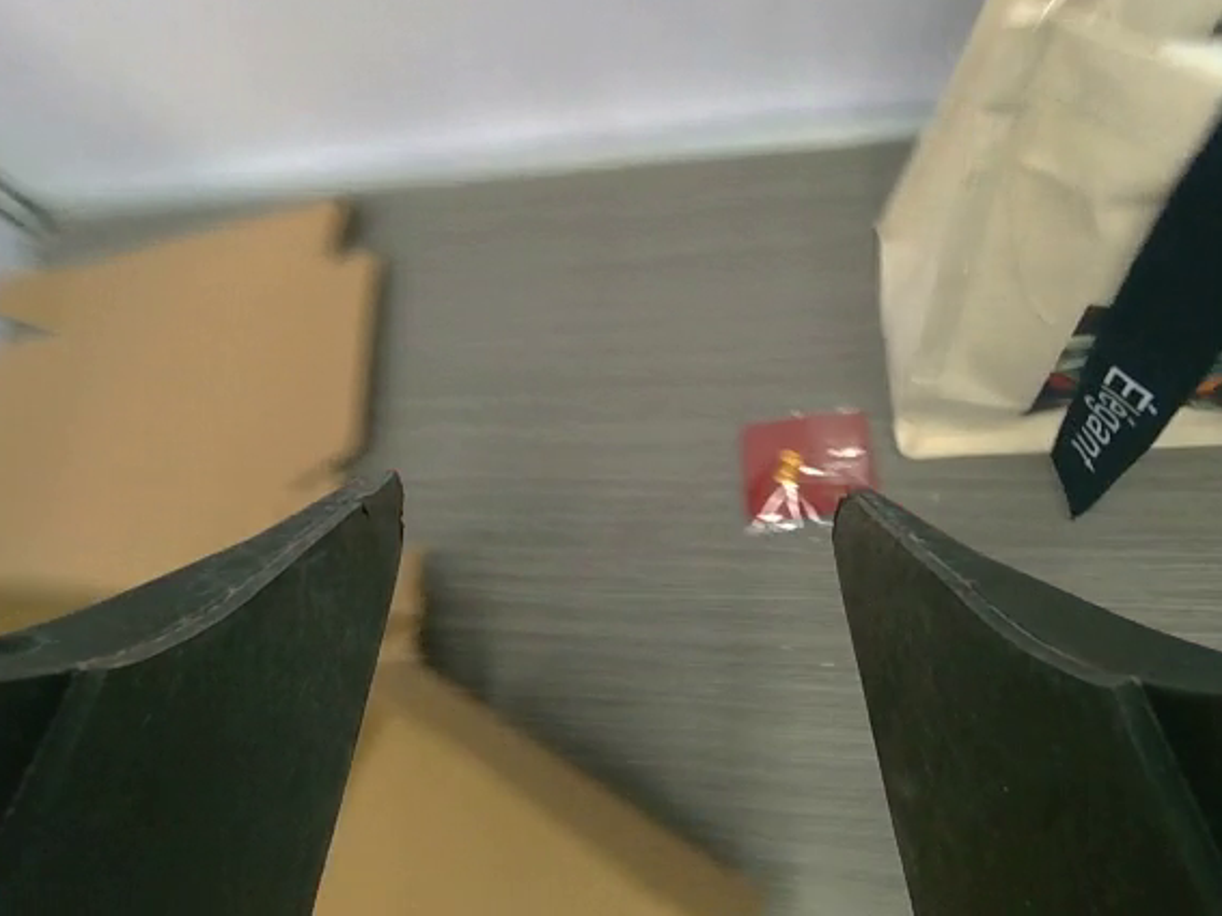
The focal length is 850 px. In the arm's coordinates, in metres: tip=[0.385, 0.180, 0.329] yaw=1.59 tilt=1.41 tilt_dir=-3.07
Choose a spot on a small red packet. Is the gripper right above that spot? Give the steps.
Small red packet: pixel (802, 462)
Going straight down, the gripper lands at: (815, 740)
Offset right in the picture ≈ 0.009 m
Offset up in the picture ≈ 0.140 m
Picture right, in the arm's axes = (cos(yaw), sin(yaw)) = (cos(1.59), sin(1.59)) = (-0.019, 1.000)
Picture up, in the arm's axes = (-sin(yaw), cos(yaw)) = (-1.000, -0.019)
Move = offset right × picture right + offset up × picture up = 0.009 × (-0.019, 1.000) + 0.140 × (-1.000, -0.019) = (-0.140, 0.006) m
Target = tip + move = (0.385, 0.180) + (-0.140, 0.006) = (0.245, 0.186) m
Distance to move = √((-0.140)² + 0.006²) = 0.140 m
Lined up (within 0.02 m)? 0.140 ≥ 0.02, so no
